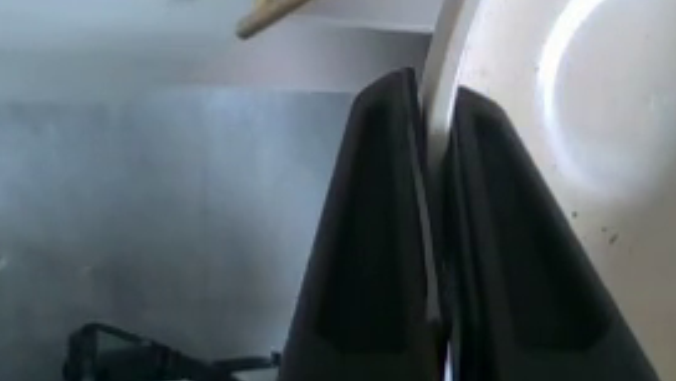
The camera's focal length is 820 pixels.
please estimate depth for the spot at pixel x=210, y=170
[a] 100.7 centimetres
[b] 191.3 centimetres
a
Measure the straight-line distance from the spot at pixel x=664, y=138 to the spot at pixel x=592, y=115.
[a] 2.1 centimetres
[b] 1.0 centimetres
[c] 0.2 centimetres
[d] 0.5 centimetres
a
Is the spot at pixel x=647, y=80 more distant from the camera than 9.7 centimetres?
[a] Yes
[b] No
a
Is the camera closer to the spot at pixel x=664, y=138 than to the spot at pixel x=8, y=305?
[a] No
[b] Yes
b
At what distance from the camera does the spot at pixel x=518, y=48 appear?
[a] 15.9 centimetres
[b] 10.6 centimetres
a
which one is more distant the spot at pixel x=592, y=115 or the spot at pixel x=321, y=163
[a] the spot at pixel x=592, y=115
[b] the spot at pixel x=321, y=163
b
Taking depth into account, what's the distance between the spot at pixel x=210, y=170 and the spot at pixel x=647, y=80?
[a] 86.0 centimetres
[b] 52.3 centimetres
a
